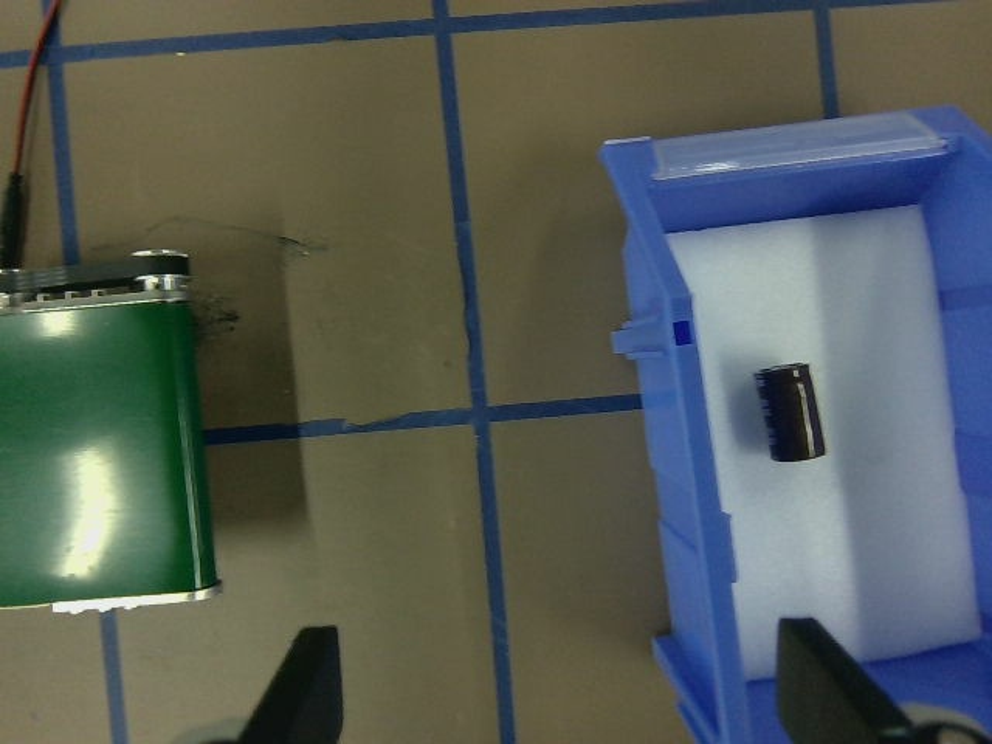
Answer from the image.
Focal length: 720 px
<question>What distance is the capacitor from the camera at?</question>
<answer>39.1 cm, roughly.</answer>
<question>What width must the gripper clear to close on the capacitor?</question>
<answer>2.8 cm wide.</answer>
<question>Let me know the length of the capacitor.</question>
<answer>5.3 cm.</answer>
